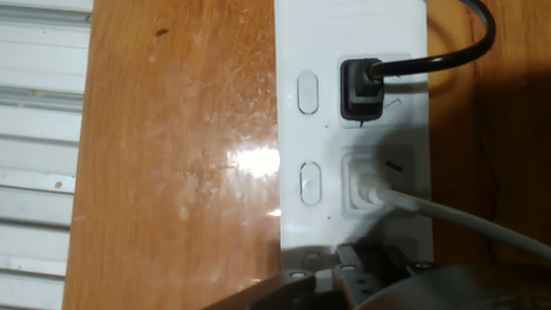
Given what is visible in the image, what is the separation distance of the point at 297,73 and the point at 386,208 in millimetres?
66

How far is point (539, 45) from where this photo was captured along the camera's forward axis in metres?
0.236

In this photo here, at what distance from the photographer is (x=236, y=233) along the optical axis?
0.244 metres

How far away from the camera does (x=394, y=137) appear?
0.193 metres

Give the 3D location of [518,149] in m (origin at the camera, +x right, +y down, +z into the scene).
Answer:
(0.121, -0.003, 0.236)

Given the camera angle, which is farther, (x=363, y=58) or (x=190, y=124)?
(x=190, y=124)

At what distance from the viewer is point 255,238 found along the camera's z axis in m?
0.243

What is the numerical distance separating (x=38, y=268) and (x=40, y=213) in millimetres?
29

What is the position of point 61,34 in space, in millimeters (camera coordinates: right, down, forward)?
(-114, -64, 257)

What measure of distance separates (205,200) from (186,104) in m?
0.051

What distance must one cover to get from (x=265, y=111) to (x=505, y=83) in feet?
0.398

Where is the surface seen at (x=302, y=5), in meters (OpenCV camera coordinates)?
(0.011, -0.062, 0.199)

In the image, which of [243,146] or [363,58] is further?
[243,146]

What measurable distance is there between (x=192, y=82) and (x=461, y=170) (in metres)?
0.144

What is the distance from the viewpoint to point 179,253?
0.807 ft

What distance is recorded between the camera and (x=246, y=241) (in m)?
0.244

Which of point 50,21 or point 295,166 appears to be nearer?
point 295,166

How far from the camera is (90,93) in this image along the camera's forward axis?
0.252 metres

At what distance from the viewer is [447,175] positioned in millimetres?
238

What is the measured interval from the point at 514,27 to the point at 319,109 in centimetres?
12.0

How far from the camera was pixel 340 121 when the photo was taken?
194 millimetres
